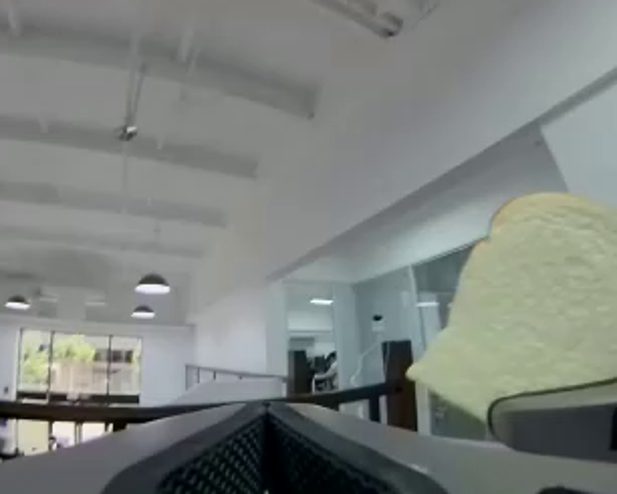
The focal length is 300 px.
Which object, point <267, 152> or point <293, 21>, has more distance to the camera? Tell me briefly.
Farther: point <267, 152>

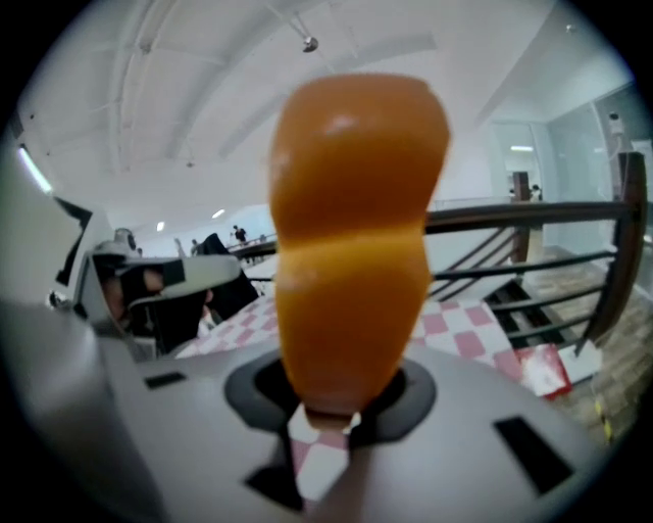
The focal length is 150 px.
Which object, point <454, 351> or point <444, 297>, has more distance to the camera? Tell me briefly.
Farther: point <444, 297>

